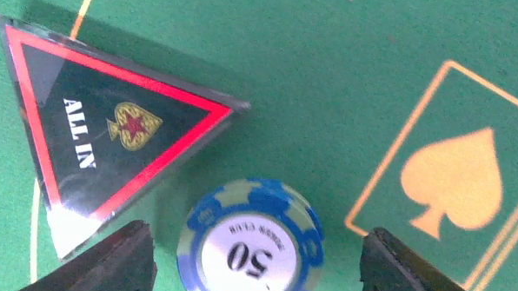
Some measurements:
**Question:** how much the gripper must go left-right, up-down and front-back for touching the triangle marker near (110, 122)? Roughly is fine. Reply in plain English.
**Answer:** 0.04 m to the left, 0.03 m up and 0.01 m forward to reach the triangle marker near (110, 122).

